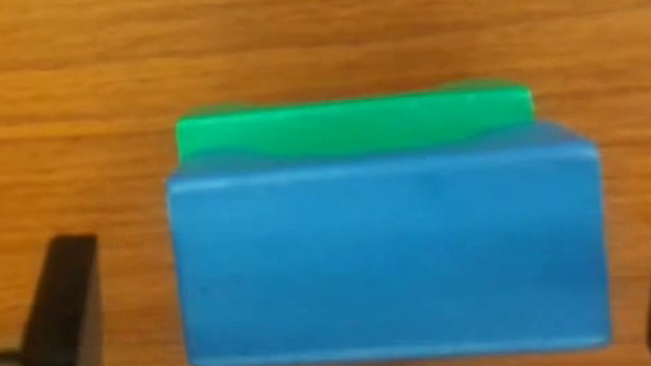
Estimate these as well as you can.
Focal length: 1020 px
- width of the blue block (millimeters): 33
